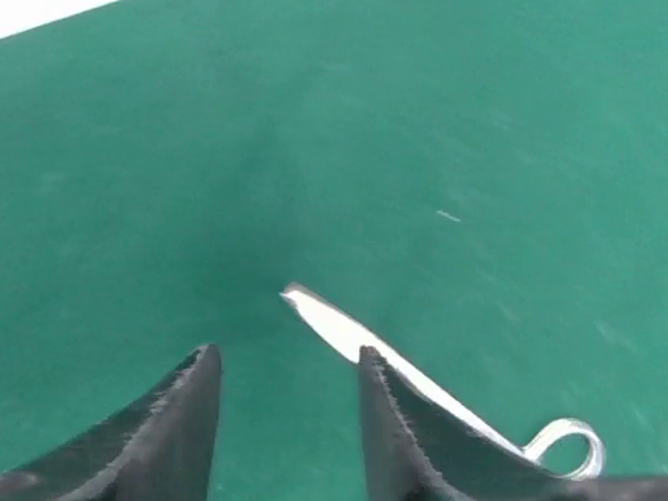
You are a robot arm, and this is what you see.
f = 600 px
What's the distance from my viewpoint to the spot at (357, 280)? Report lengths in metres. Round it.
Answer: Around 0.19 m.
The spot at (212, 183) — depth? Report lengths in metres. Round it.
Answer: Around 0.18 m.
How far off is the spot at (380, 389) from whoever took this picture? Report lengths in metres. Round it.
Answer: Around 0.11 m.
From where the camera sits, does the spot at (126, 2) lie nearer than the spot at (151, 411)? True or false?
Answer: False.
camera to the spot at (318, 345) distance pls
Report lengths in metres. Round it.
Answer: Around 0.20 m.
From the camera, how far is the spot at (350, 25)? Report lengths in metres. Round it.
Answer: Around 0.18 m.
